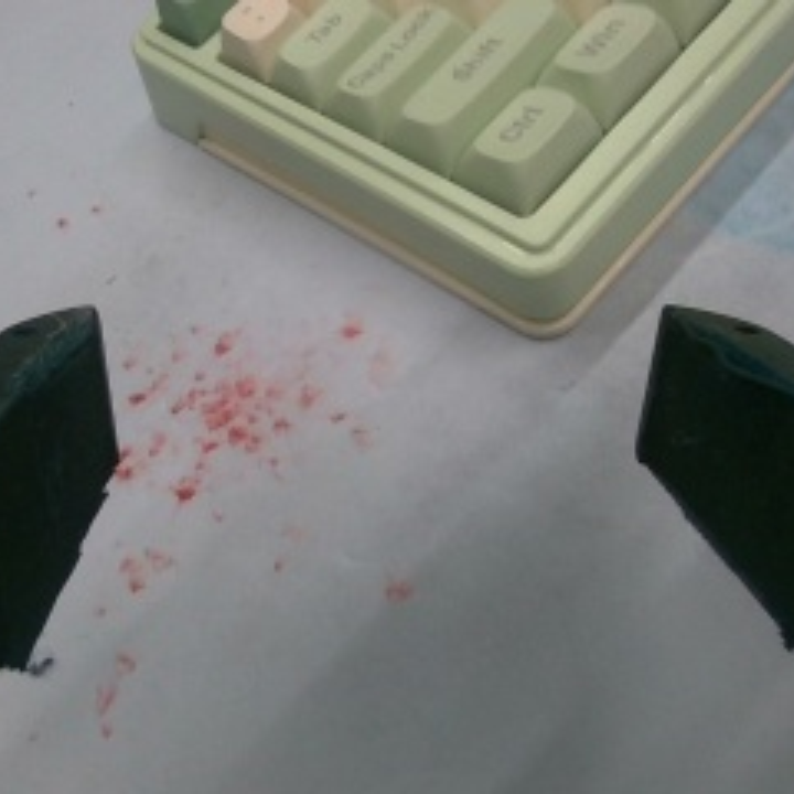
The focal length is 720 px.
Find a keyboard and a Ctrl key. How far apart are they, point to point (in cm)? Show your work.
Keyboard: at (497, 133), depth ≈ 13.1 cm
Ctrl key: at (544, 133), depth ≈ 12.7 cm
Difference across the image ≈ 0.8 cm
Depth difference = 13.1 - 12.7 = 0.4 cm
Straight-line distance = √(difference across the image² + depth difference²) = √(0.8² + 0.4²) = 0.9 cm
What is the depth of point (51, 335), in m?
0.092
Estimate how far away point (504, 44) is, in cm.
14.0
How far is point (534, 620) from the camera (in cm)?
11.8
